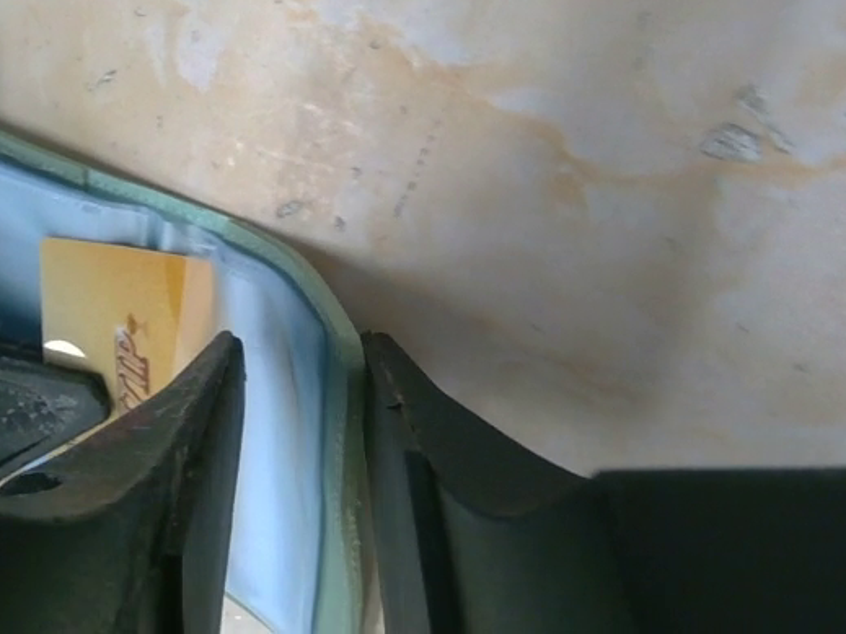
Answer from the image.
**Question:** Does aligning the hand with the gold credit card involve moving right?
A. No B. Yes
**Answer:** A.

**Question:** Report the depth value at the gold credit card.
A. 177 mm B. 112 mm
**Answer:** A.

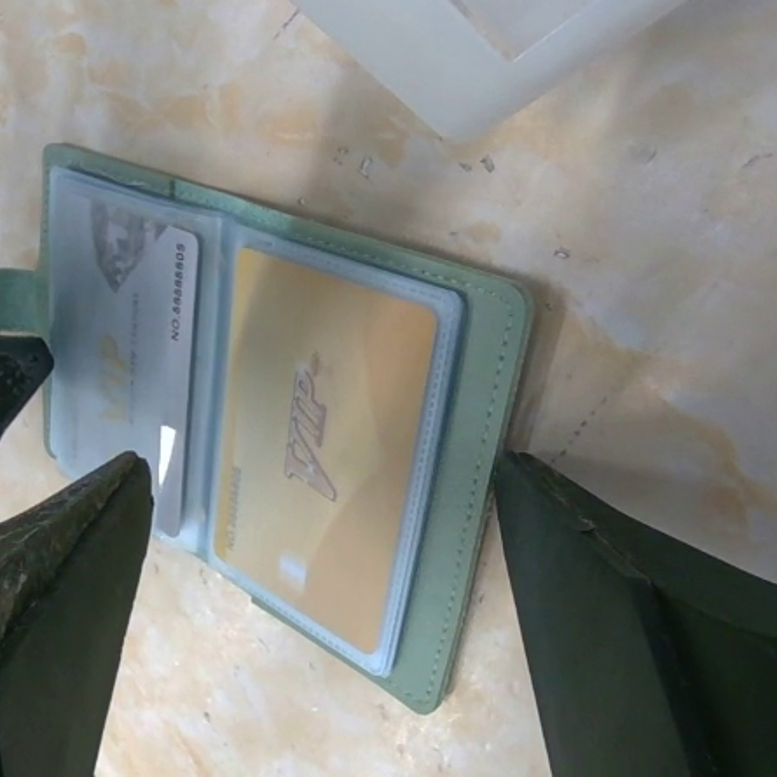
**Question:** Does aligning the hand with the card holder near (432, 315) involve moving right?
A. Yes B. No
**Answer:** A.

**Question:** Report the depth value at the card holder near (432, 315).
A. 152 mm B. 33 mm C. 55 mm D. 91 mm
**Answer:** A.

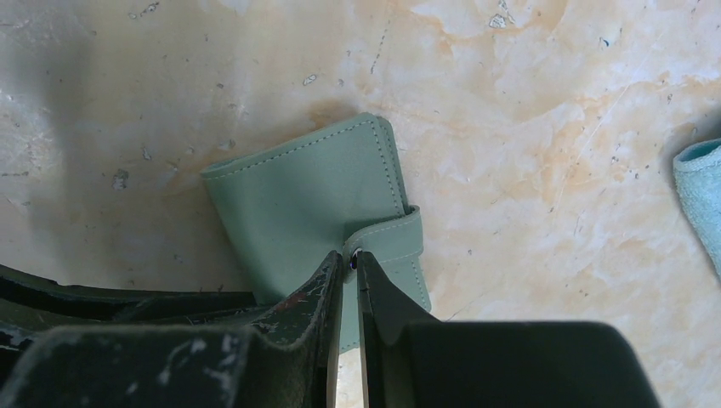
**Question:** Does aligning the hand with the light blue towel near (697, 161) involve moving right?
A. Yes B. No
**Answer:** A.

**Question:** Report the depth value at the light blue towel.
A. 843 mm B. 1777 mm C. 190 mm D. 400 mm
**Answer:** C.

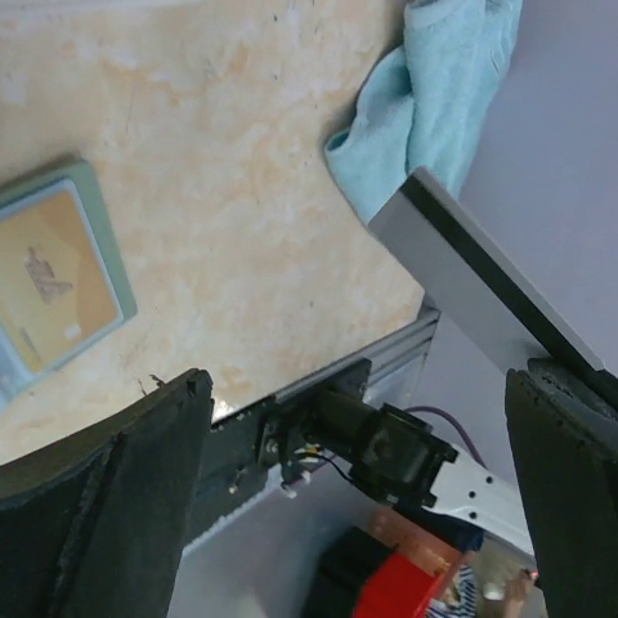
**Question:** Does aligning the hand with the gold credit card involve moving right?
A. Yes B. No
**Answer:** B.

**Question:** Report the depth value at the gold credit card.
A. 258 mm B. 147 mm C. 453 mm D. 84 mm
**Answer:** A.

